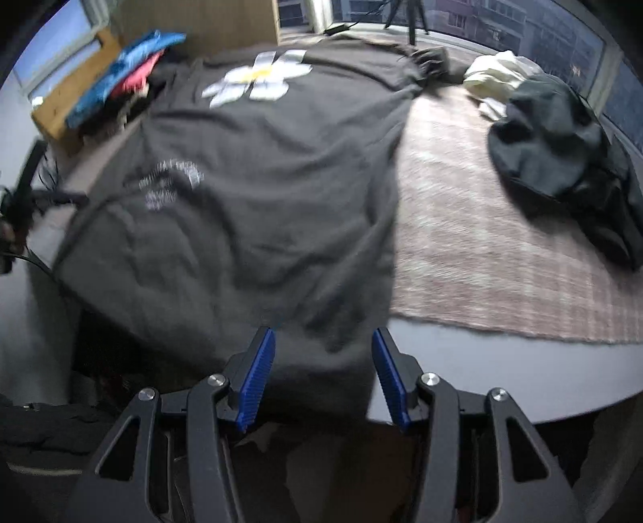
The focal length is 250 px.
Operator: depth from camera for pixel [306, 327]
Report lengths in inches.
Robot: 6.0 inches.
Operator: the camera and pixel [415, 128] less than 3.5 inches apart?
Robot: No.
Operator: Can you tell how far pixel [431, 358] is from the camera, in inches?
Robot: 5.3 inches.
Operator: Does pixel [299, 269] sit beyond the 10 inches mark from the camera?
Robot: No.
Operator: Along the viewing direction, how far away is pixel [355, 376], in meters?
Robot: 0.139 meters.
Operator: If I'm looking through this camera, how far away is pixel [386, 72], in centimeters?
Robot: 27.1 centimeters.
